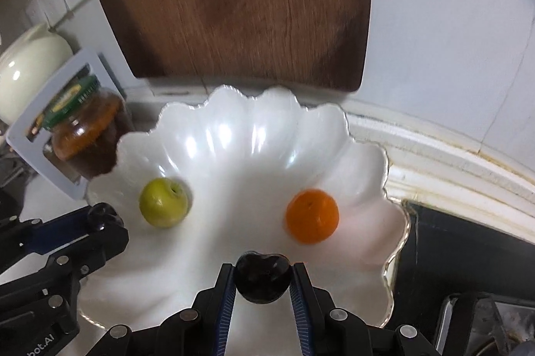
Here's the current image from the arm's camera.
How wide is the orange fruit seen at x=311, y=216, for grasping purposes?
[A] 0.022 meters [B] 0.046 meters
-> B
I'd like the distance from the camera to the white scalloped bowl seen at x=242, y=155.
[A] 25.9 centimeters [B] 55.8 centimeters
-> A
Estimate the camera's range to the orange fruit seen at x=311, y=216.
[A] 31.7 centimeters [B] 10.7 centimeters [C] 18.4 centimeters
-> C
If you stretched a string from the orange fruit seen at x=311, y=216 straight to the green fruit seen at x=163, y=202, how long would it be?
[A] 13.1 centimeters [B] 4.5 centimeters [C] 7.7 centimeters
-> A
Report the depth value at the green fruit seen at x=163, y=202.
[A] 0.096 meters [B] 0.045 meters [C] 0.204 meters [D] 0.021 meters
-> C
